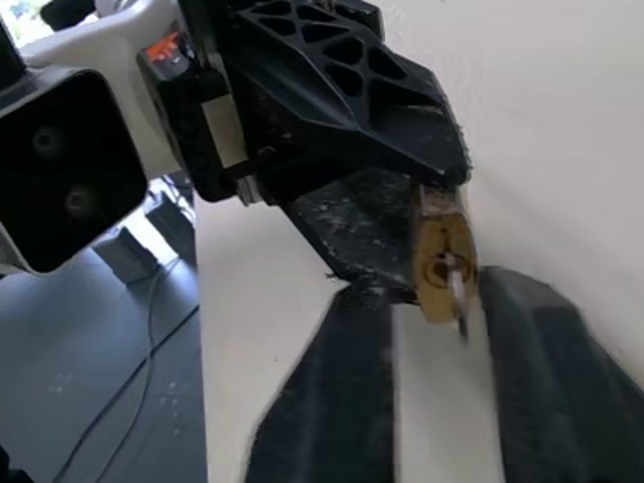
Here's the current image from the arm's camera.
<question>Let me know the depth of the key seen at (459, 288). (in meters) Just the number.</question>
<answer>0.105</answer>
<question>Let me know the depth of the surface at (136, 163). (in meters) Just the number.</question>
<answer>0.169</answer>
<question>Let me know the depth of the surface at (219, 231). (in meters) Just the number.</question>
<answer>0.382</answer>
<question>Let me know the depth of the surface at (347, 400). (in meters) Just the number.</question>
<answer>0.068</answer>
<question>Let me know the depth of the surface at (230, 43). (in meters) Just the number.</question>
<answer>0.150</answer>
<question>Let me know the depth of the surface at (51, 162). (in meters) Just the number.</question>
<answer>0.154</answer>
